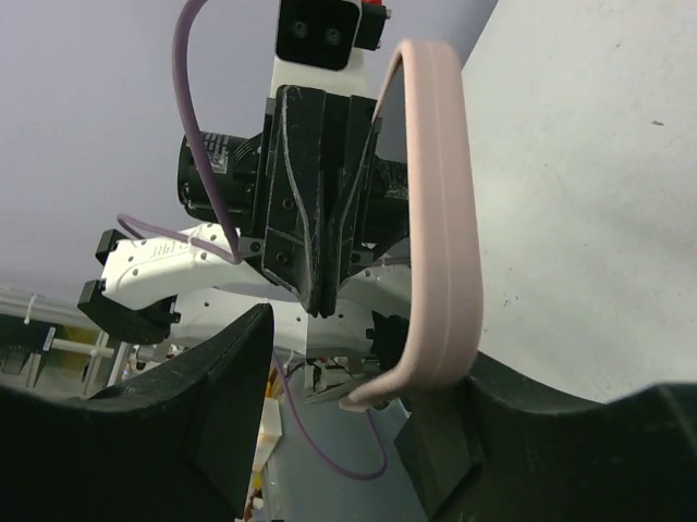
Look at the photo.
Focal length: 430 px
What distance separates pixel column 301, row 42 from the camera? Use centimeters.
Roughly 23.5 centimeters.

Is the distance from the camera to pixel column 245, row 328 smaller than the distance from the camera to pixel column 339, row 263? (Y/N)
Y.

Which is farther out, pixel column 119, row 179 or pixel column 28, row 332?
Pixel column 28, row 332.

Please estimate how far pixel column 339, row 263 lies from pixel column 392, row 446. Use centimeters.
Roughly 52.2 centimeters.

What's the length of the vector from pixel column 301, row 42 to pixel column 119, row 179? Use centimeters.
Best guess: 59.5 centimeters.

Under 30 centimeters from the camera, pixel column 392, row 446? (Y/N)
N.

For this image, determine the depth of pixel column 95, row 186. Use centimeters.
Estimated at 70.7 centimeters.

